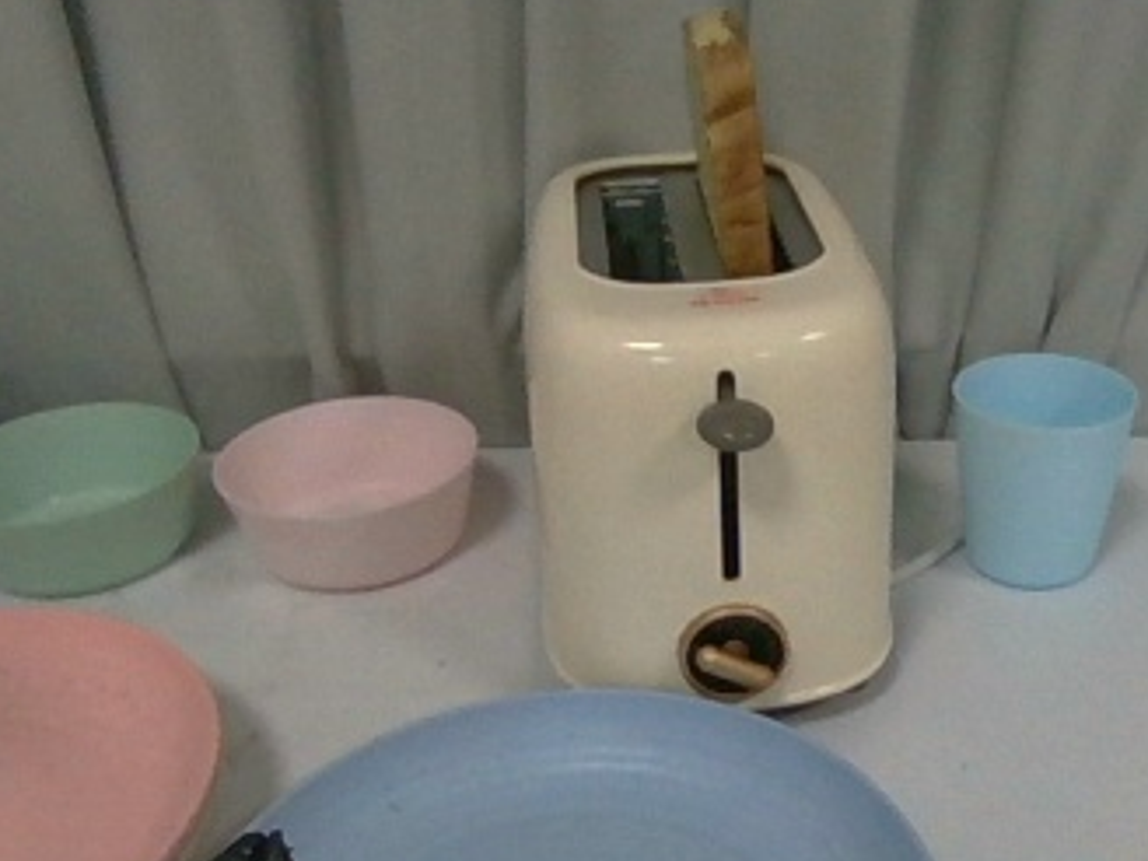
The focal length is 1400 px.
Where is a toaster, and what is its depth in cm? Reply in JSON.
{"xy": [712, 414], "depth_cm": 45.0}
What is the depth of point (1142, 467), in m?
0.693
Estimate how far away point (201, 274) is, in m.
0.664
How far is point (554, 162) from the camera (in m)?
0.613
